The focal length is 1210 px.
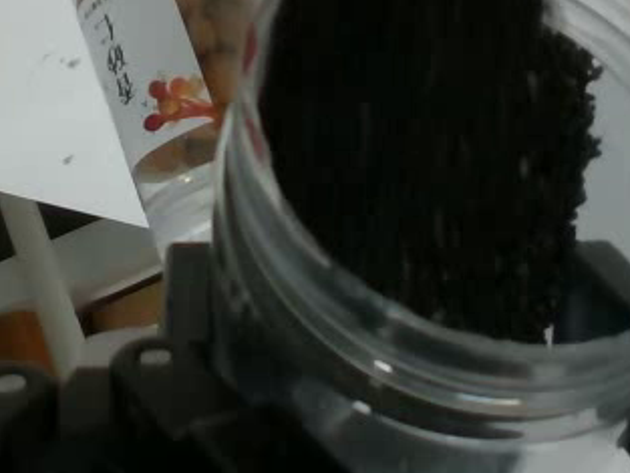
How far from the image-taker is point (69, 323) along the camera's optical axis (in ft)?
4.138

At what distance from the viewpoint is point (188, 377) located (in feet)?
0.447

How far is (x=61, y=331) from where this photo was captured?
49.39 inches

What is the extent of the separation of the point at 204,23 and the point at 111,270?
106.6 cm

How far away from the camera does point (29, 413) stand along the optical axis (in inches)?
5.18

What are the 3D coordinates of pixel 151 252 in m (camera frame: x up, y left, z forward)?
(-0.019, 0.189, 1.408)

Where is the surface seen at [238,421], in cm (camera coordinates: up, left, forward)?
(-1.8, 0.8, 12.0)

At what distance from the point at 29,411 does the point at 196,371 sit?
0.062ft

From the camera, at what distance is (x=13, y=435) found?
0.128 meters

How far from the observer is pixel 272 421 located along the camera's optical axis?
0.394 feet

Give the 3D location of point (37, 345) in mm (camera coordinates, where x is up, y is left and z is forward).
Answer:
(-120, 304, 1325)

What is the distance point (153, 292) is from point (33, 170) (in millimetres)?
841

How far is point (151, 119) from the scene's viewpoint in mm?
373

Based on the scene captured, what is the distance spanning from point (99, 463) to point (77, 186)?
1.889 ft

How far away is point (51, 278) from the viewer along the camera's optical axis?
126.7cm

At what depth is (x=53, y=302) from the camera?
49.55 inches
